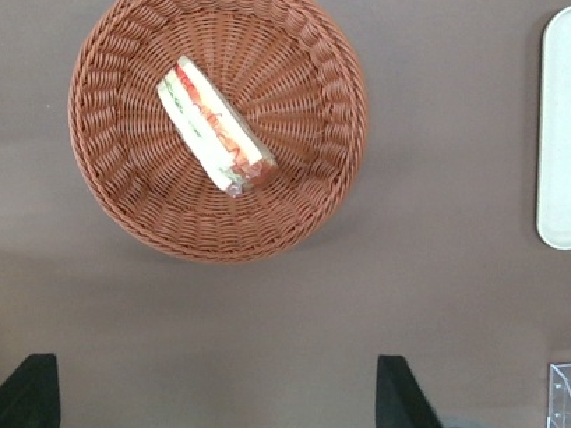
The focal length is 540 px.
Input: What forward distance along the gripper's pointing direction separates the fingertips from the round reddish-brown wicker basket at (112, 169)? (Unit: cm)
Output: 40.8 cm
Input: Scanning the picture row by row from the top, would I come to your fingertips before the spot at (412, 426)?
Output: yes
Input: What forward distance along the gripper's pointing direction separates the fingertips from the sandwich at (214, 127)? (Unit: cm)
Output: 34.0 cm
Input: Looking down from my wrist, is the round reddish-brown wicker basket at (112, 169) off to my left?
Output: yes
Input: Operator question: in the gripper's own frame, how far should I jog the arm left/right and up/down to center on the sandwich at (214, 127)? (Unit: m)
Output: left: 0.029 m and up: 0.053 m
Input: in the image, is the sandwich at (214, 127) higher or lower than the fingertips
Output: higher
